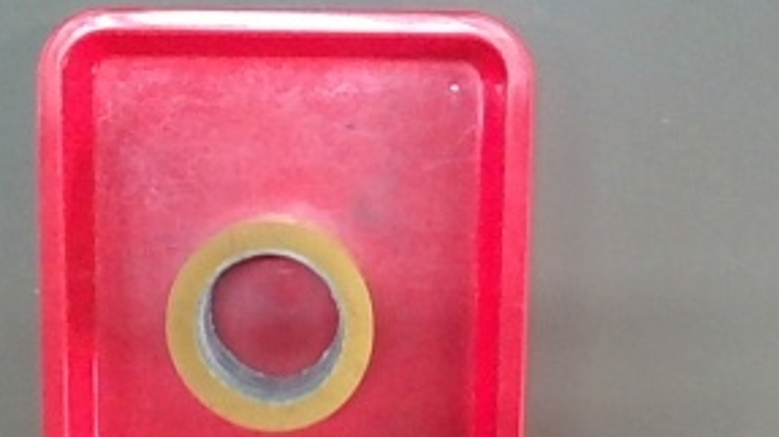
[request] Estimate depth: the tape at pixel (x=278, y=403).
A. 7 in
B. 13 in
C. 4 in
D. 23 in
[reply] D
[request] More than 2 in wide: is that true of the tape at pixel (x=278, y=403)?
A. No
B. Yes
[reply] B
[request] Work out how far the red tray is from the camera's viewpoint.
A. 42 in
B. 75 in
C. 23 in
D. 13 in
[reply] C
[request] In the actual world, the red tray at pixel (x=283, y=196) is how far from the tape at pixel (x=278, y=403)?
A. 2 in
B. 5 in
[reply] B
